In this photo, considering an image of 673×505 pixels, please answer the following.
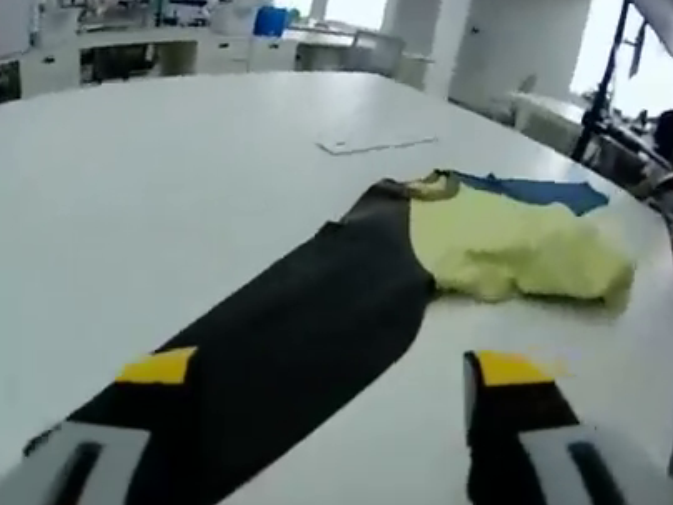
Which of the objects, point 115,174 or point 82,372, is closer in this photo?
point 82,372

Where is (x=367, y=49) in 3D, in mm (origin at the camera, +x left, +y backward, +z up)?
(-271, -2617, 1712)

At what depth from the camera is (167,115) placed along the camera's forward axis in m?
0.542

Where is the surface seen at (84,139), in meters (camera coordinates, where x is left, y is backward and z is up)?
(0.394, -0.421, 0.162)

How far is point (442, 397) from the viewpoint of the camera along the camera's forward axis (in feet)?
0.735

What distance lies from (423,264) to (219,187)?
242 mm

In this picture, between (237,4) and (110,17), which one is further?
(110,17)

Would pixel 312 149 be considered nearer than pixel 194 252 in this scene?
No

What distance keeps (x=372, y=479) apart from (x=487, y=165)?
0.596 m

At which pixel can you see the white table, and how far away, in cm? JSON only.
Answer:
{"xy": [32, 234], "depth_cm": 25.2}

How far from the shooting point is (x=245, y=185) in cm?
39.9

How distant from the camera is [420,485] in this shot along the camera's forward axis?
171 mm

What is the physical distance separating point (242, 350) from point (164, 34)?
2.480m

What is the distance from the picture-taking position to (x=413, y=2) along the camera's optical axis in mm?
3800

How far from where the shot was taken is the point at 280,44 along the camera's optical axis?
2.221m

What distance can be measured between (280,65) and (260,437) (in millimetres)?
2629

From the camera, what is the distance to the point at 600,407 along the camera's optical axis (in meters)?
0.217

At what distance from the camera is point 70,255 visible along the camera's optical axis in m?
0.250
